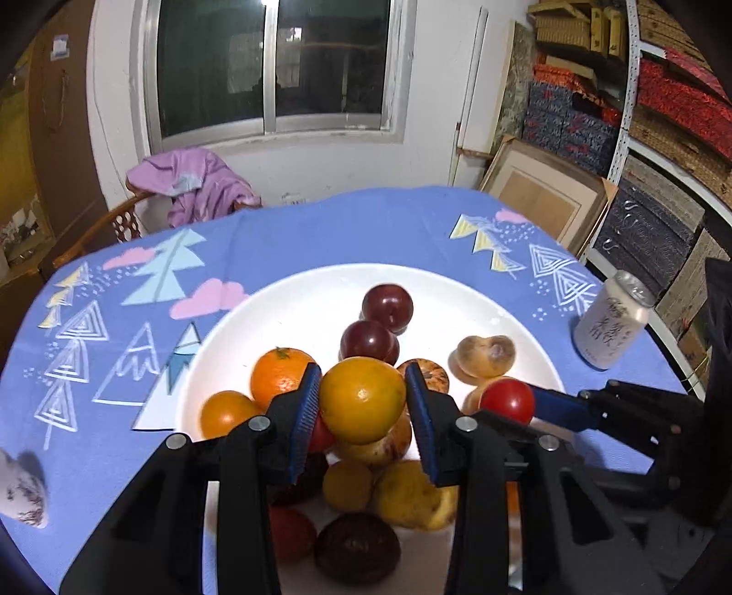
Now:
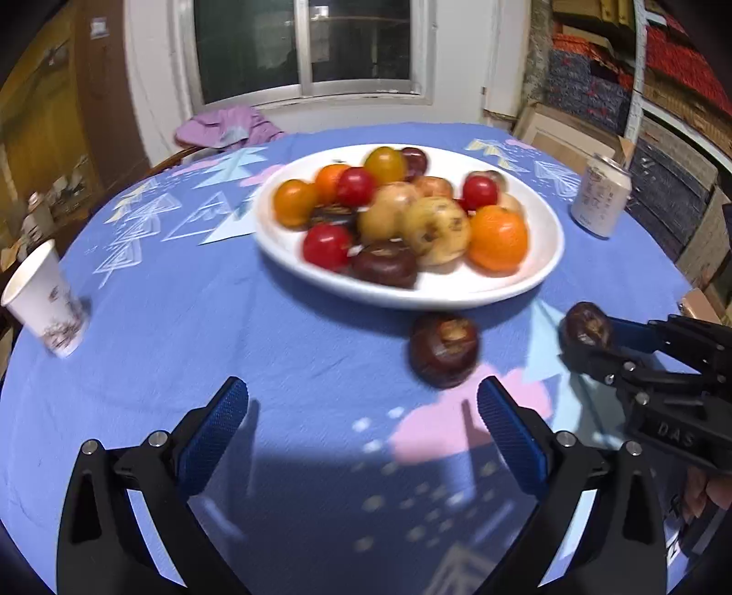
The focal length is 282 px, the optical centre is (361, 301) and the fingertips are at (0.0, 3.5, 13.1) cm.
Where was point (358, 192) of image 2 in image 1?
[320, 437]
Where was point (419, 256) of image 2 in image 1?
[397, 525]
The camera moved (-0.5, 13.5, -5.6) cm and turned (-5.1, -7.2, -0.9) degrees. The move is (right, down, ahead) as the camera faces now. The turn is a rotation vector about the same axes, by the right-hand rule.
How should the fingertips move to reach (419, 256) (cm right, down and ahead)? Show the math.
Match in image 1: (397, 525)
Lens distortion: too large to triangulate
Depth ≈ 17.4 cm
Right of the camera = (x − centre x) × depth ÷ focal length = (419 − 361) × 17.4 ÷ 282 = 3.6 cm
Down from the camera = (y − centre y) × depth ÷ focal length = (256 − 301) × 17.4 ÷ 282 = -2.8 cm
From the fingertips = (right, down, depth) − fingertips = (3.6, -2.8, 17.4) − (0.0, 3.5, 13.1) = (3.6, -6.3, 4.3) cm
Between the fingers? no
